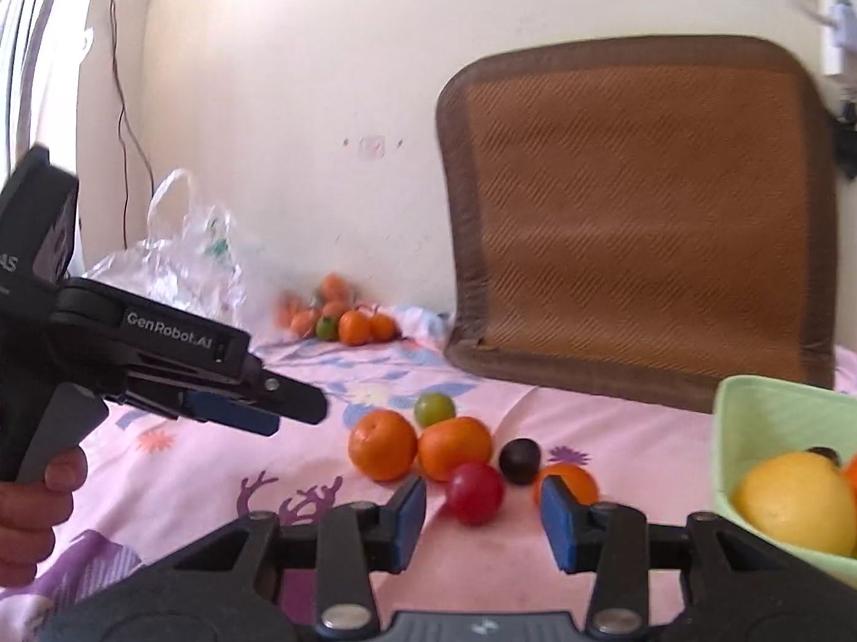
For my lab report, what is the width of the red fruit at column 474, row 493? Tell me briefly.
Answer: Just about 1.1 inches.
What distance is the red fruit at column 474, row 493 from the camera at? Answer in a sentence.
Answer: I'd say 8.1 inches.
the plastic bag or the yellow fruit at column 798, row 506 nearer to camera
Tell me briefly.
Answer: The yellow fruit, it seems.
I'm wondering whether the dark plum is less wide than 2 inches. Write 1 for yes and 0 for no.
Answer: 1
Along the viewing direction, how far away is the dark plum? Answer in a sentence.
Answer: Its depth is about 9.4 inches.
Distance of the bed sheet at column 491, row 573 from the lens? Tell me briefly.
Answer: 7.2 inches or so.
